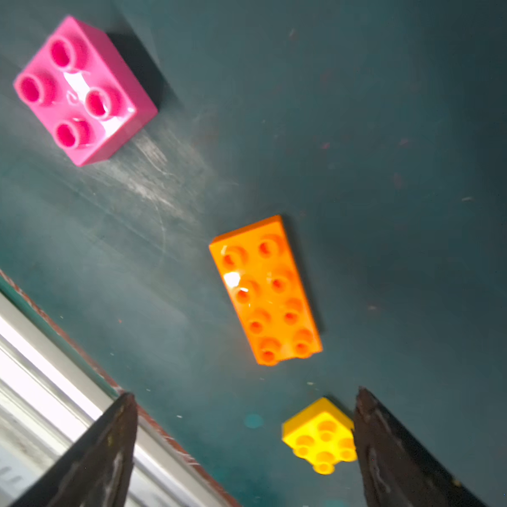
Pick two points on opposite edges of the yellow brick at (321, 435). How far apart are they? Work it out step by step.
Actual size ≈ 3.5 cm
Edges: (303, 409), (339, 462)
Size in the image = √((339 - 303)² + (462 - 409)²) = 64 px
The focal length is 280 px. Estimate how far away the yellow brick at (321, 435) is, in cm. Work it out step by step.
Depth = focal length × actual size / size in the image = 280 × 3.5 / 64 = 15.3 cm
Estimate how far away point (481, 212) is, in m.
0.112
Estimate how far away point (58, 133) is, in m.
0.097
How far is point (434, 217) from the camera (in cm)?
11.5
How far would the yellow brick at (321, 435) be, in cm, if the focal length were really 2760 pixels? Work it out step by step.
Depth = focal length × actual size / size in the image = 2760 × 3.5 / 64 = 150.9 cm
